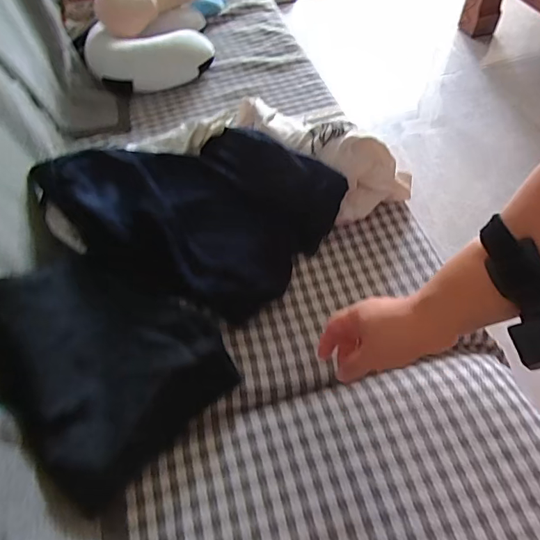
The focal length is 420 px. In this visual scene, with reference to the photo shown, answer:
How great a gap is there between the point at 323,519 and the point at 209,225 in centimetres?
37.5

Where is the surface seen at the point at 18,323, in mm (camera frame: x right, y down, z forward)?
(-250, 53, 419)

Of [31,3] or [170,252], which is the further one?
[31,3]

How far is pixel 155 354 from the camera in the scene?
1.564ft

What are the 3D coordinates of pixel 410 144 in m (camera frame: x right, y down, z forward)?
(0.462, -0.414, 1.389)

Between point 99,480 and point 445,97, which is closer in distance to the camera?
point 99,480

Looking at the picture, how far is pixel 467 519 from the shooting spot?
42.0cm

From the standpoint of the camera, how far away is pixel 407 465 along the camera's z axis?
1.473 ft

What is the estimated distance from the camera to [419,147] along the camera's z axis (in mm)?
1387

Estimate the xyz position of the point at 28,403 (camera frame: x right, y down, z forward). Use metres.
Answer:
(-0.231, 0.127, 0.402)

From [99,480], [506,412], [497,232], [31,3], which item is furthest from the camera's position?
[31,3]

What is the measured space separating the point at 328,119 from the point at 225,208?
33.3 centimetres

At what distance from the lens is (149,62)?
856mm

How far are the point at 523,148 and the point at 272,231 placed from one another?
3.918ft

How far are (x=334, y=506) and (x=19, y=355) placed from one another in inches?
13.74

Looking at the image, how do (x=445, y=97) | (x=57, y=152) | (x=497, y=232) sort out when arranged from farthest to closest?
(x=445, y=97) → (x=57, y=152) → (x=497, y=232)

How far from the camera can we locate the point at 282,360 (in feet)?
1.713

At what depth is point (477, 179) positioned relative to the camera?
4.277 ft

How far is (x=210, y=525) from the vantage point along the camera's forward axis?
0.426 meters

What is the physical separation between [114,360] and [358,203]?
0.401 meters

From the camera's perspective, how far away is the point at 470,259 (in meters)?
0.327

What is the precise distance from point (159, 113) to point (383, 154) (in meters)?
0.480
